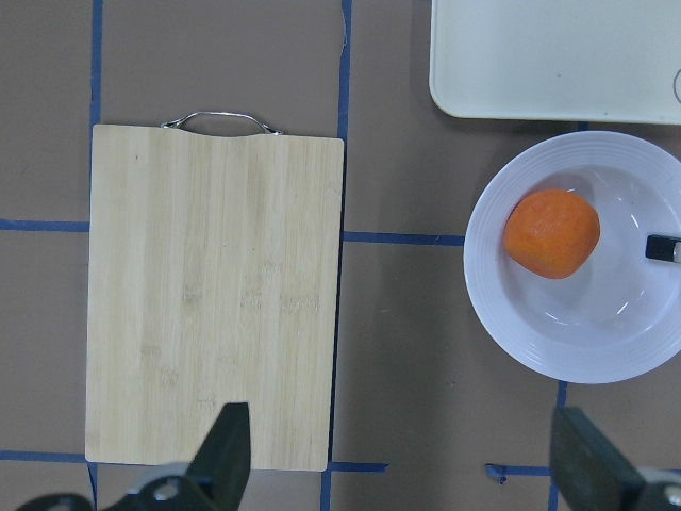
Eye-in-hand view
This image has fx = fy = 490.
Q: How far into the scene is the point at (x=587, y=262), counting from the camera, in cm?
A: The point at (x=587, y=262) sits about 49.1 centimetres away.
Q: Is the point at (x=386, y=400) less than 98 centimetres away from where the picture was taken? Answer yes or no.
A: yes
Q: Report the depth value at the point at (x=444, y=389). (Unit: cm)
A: I'd say 50.8 centimetres.
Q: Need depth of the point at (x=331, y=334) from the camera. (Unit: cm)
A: Its depth is about 48.9 centimetres.
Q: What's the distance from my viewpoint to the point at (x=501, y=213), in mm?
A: About 459 millimetres.
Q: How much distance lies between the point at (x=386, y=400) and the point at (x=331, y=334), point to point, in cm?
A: approx 9.2 centimetres
